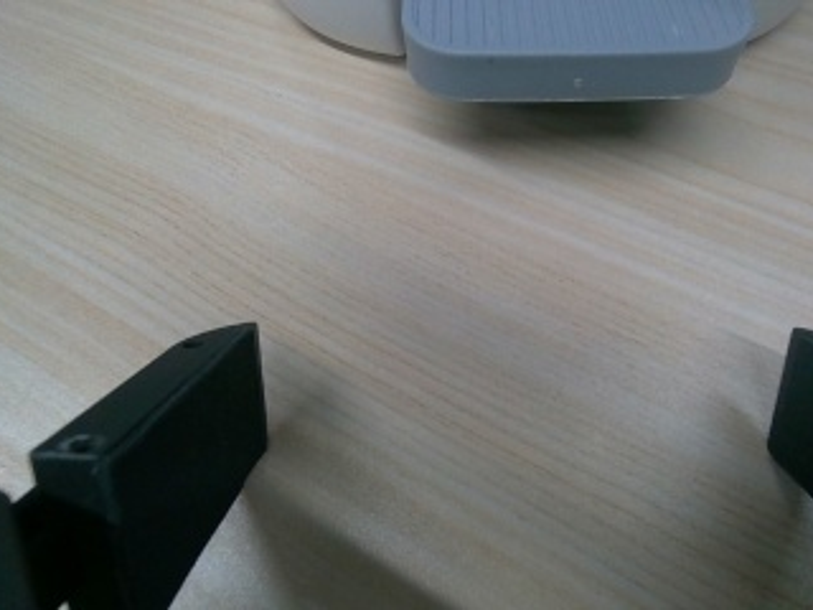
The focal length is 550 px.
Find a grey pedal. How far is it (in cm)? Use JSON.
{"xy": [494, 49], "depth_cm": 10.0}
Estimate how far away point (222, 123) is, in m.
0.136
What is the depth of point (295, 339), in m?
0.109
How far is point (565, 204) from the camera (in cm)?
12.4
